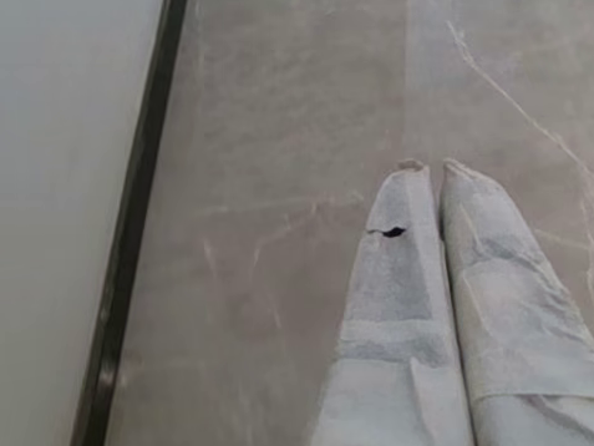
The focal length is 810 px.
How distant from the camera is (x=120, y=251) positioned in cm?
79.4

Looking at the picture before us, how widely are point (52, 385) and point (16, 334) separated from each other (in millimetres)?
80

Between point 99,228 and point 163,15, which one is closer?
point 99,228

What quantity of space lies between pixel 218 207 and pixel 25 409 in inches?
12.01

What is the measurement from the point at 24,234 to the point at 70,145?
10.6 cm

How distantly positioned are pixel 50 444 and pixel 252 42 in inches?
19.57

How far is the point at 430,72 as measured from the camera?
90.1 cm

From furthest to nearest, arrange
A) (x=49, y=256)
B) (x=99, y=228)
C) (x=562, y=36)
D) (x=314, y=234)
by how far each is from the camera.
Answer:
1. (x=562, y=36)
2. (x=314, y=234)
3. (x=99, y=228)
4. (x=49, y=256)

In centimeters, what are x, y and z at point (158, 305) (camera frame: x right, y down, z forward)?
(-13.4, 8.1, 80.7)

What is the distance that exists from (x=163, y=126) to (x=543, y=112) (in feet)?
1.356

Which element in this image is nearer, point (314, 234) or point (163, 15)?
point (314, 234)

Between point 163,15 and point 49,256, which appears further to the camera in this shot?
point 163,15

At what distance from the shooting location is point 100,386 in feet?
2.449

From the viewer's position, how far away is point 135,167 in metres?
0.838

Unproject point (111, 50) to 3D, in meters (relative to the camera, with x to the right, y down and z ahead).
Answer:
(-0.171, -0.160, 0.771)

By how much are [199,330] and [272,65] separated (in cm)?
31.9

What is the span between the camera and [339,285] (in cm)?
79.4

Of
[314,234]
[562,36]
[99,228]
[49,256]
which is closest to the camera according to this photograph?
[49,256]

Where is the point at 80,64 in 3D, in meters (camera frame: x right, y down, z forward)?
(-0.181, -0.133, 0.701)

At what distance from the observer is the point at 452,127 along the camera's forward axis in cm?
86.6

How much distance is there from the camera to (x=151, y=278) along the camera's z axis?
2.699 feet

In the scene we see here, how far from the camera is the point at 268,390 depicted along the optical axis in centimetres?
75.8

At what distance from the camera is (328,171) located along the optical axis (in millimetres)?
858
